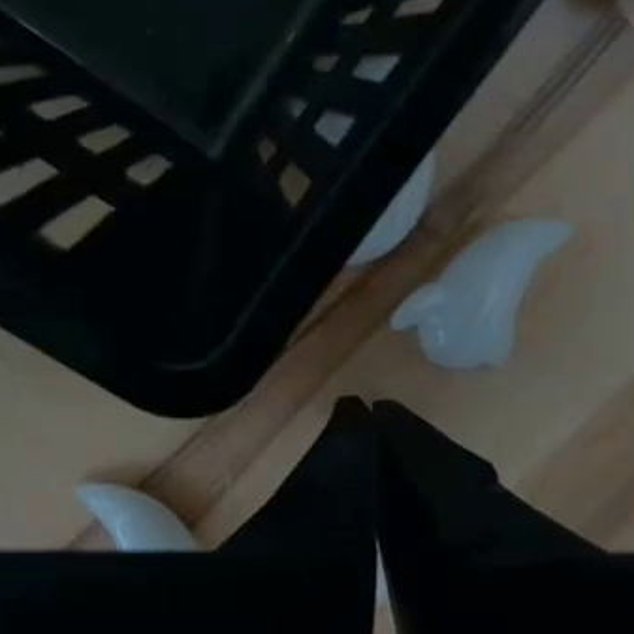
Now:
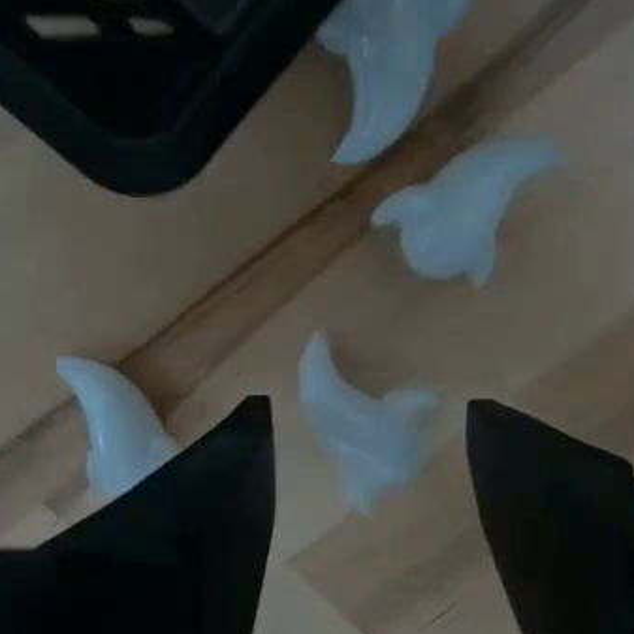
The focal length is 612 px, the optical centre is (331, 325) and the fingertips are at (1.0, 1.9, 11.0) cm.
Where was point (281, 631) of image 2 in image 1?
out of view
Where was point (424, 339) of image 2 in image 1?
[450, 421]
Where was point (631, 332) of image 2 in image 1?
out of view
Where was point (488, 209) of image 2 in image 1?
[504, 298]
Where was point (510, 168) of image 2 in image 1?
[524, 251]
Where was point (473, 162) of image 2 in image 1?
[485, 251]
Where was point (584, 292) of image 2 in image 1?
[604, 354]
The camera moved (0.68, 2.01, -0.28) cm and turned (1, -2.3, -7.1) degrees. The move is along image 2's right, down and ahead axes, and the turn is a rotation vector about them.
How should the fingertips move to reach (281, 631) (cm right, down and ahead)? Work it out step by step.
Same point in image 1: out of view, so can't triangulate
Estimated depth ≈ 14.1 cm
Right of the camera = (x − centre x) × depth / focal length = (281 − 331) × 14.1 / 612 = -1.2 cm
Down from the camera = (y − centre y) × depth / focal length = (631 − 325) × 14.1 / 612 = 7.0 cm
Offset = (right, down, depth) − fingertips = (-1.2, 7.0, 14.1) − (1.0, 1.9, 11.0) = (-2.2, 5.1, 3.1) cm
Between the fingers? no
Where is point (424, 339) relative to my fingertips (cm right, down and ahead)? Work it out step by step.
Same point in image 1: (450, 421)
Lens distortion: small
Without the rotation = (450, 421) rotated by (-1, 2.3, 7.1) degrees = (462, 448)
Shift in y = 448 − 339 = 109 px
Pixels from centre = 448 − 325 = 123 px
Depth = (focal length × move down − pixels from centre × move ahead) / shift = (612 × 2.01 − 123 × (-0.28)) / 109 = (1230.12 − (-34.44)) / 109 = 1264.56 / 109 = 11.6 cm
Right of the camera = (x − centre x) × depth / focal length = (424 − 331) × 11.6 / 612 = 1.8 cm
Down from the camera = (y − centre y) × depth / focal length = (339 − 325) × 11.6 / 612 = 0.3 cm
Offset = (right, down, depth) − fingertips = (1.8, 0.3, 11.6) − (1.0, 1.9, 11.0) = (0.8, -1.6, 0.6) cm
Between the fingers? maybe
